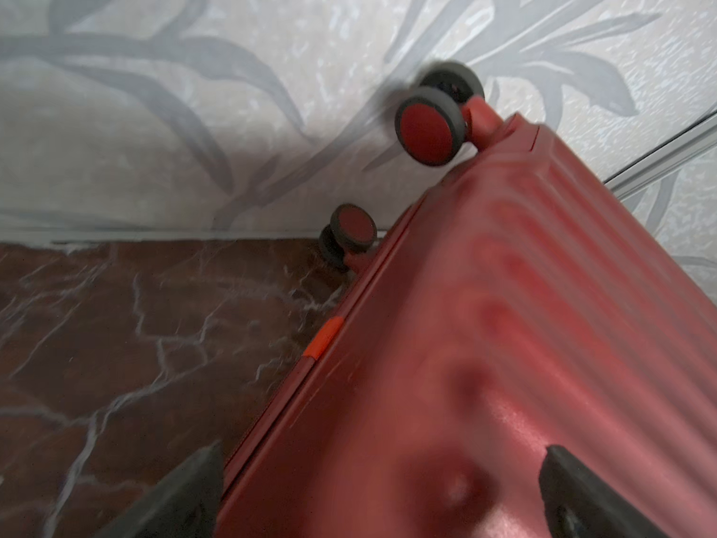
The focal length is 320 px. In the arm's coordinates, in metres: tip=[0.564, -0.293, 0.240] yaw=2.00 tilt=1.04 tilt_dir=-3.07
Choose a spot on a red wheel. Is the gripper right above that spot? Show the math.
Red wheel: pixel (428, 115)
Where the gripper would land: (245, 460)
Error right in the picture ~ 0.056 m
Error up in the picture ~ 0.213 m
Picture right, in the arm's axes = (cos(yaw), sin(yaw)) = (cos(2.00), sin(2.00)) = (-0.416, 0.909)
Picture up, in the arm's axes = (-sin(yaw), cos(yaw)) = (-0.909, -0.416)
Move = error right * picture right + error up * picture up = 0.056 * (-0.416, 0.909) + 0.213 * (-0.909, -0.416) = (-0.217, -0.038) m
Goal = tip + move = (0.564, -0.293) + (-0.217, -0.038) = (0.347, -0.331) m
Distance to move = sqrt((-0.217)**2 + (-0.038)**2) = 0.220 m
Lined up (within 0.02 m)? 0.220 >= 0.02, so no
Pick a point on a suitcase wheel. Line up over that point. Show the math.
Suitcase wheel: pixel (450, 77)
Where the gripper would land: (245, 460)
Error right in the picture ~ 0.071 m
Error up in the picture ~ 0.250 m
Picture right, in the arm's axes = (cos(yaw), sin(yaw)) = (cos(2.00), sin(2.00)) = (-0.416, 0.909)
Picture up, in the arm's axes = (-sin(yaw), cos(yaw)) = (-0.909, -0.416)
Move = error right * picture right + error up * picture up = 0.071 * (-0.416, 0.909) + 0.250 * (-0.909, -0.416) = (-0.257, -0.039) m
Goal = tip + move = (0.564, -0.293) + (-0.257, -0.039) = (0.307, -0.332) m
Distance to move = sqrt((-0.257)**2 + (-0.039)**2) = 0.260 m
Lined up before the move (within 0.02 m)? 0.260 >= 0.02, so no
